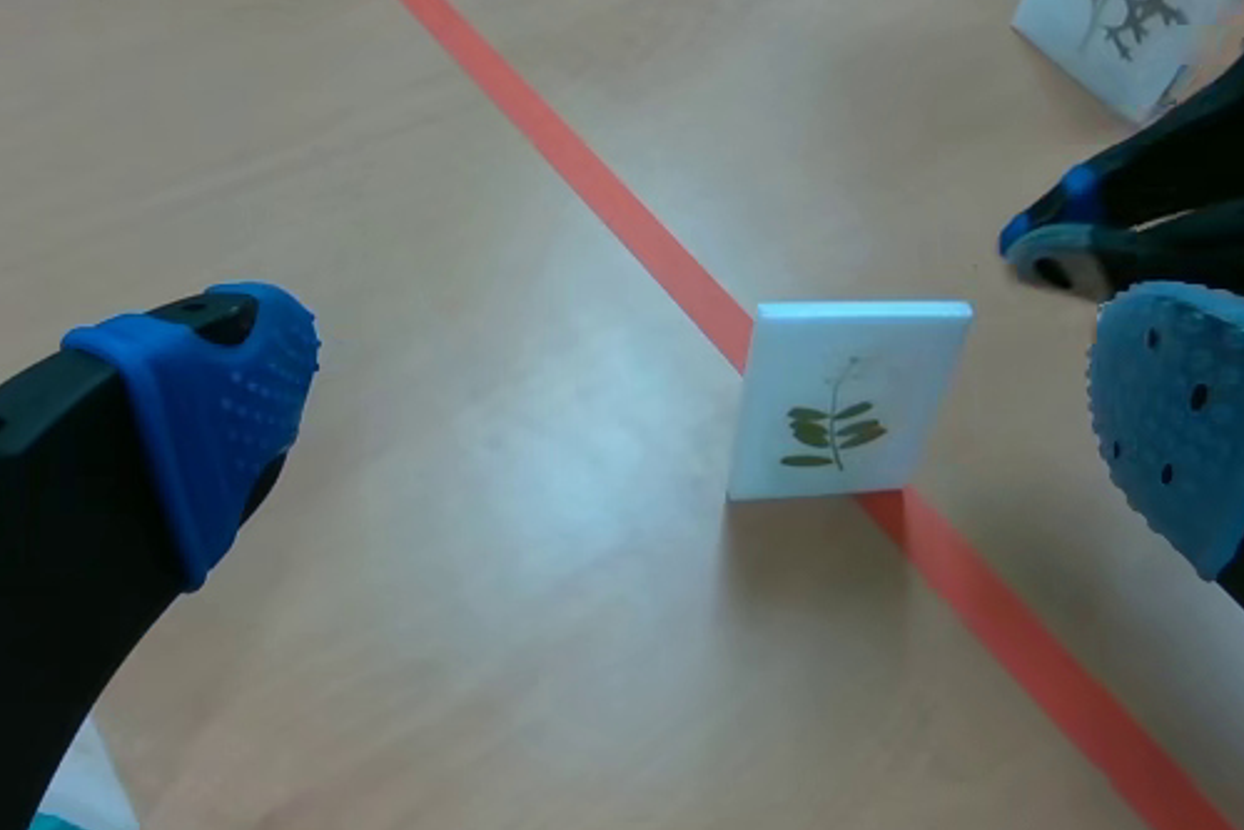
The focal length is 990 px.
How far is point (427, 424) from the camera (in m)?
0.336
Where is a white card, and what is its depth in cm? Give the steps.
Position in the image: (848, 377)
Opposite edges: (744, 401), (941, 401)
Apparent span = 941 - 744 = 197 px
Real span ≈ 6.1 cm
Distance = focal length · real span / apparent span = 990 · 6.1 / 197 = 30.7 cm
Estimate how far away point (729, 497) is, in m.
0.324
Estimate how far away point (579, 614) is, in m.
0.300
